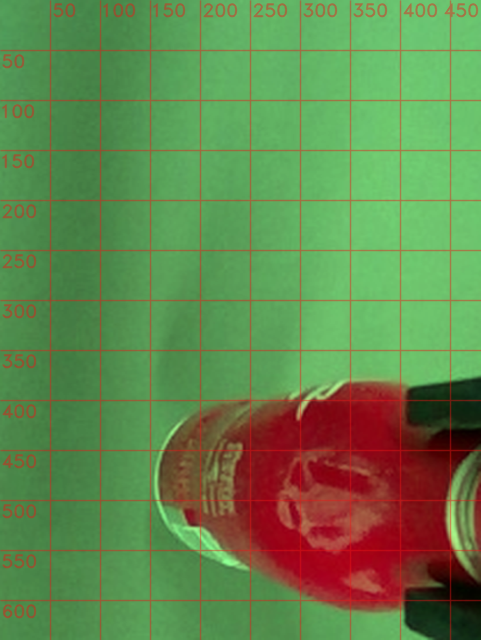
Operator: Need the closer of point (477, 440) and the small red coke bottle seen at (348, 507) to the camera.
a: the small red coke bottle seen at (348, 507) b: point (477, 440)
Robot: b
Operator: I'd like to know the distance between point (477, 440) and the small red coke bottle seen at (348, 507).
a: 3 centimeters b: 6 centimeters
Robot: a
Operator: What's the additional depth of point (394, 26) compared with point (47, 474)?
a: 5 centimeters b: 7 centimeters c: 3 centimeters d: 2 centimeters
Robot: b
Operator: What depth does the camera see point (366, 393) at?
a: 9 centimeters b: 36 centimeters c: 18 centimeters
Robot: c
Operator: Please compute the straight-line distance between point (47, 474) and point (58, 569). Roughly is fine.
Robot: 4 centimeters
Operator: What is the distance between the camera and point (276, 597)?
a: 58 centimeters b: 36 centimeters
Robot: b
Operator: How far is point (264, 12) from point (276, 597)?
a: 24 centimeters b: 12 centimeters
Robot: a
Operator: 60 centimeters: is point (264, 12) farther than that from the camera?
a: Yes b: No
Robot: b
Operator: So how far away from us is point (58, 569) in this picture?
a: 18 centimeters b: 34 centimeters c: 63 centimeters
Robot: b
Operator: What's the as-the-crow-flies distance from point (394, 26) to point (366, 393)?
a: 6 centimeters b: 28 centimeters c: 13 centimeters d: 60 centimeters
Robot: b
